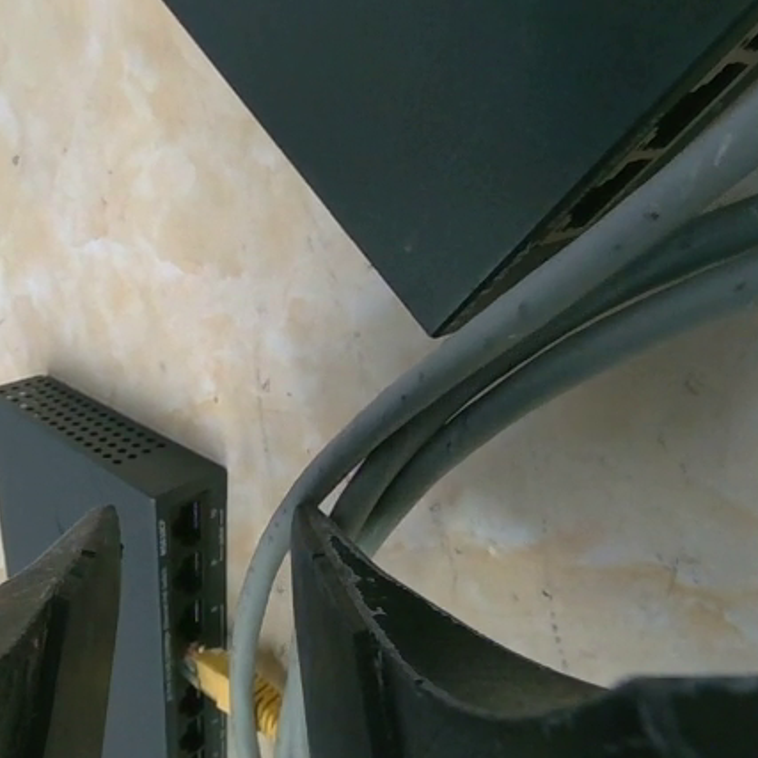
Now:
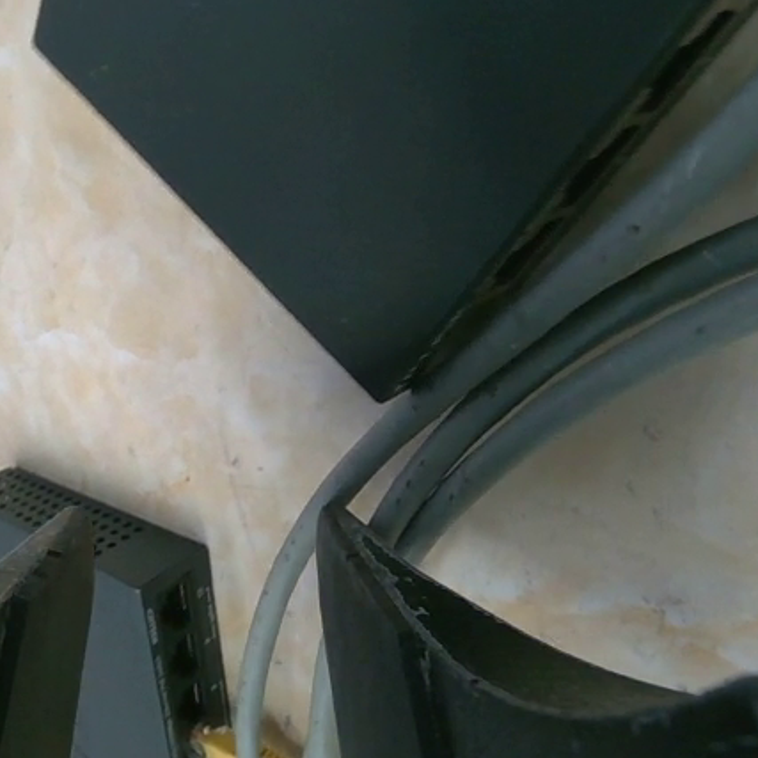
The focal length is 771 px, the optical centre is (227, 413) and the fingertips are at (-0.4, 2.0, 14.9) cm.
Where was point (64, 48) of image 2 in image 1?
out of view
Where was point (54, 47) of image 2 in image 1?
out of view
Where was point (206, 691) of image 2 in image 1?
[206, 612]
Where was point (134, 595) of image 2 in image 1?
[148, 505]
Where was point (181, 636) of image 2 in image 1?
[190, 553]
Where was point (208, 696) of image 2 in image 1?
[207, 617]
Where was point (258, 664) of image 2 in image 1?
[255, 603]
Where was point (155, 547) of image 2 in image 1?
[175, 463]
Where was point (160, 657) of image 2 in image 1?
[166, 570]
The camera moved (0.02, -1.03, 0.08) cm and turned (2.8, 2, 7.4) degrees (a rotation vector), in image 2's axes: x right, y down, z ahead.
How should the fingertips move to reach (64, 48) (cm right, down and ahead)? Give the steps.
In image 1: out of view, so can't triangulate
Depth ≈ 14.3 cm
Right of the camera = (x − centre x) × depth ÷ focal length = (64 − 227) × 14.3 ÷ 771 = -3.0 cm
Down from the camera = (y − centre y) × depth ÷ focal length = (48 − 413) × 14.3 ÷ 771 = -6.8 cm
Offset = (right, down, depth) − fingertips = (-3.0, -6.8, 14.3) − (-0.4, 2.0, 14.9) = (-2.6, -8.8, -0.6) cm
Between the fingers? no
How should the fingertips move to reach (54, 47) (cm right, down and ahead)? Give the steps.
In image 1: out of view, so can't triangulate
Depth ≈ 14.5 cm
Right of the camera = (x − centre x) × depth ÷ focal length = (54 − 227) × 14.5 ÷ 771 = -3.3 cm
Down from the camera = (y − centre y) × depth ÷ focal length = (47 − 413) × 14.5 ÷ 771 = -6.9 cm
Offset = (right, down, depth) − fingertips = (-3.3, -6.9, 14.5) − (-0.4, 2.0, 14.9) = (-2.9, -8.9, -0.4) cm
Between the fingers? no
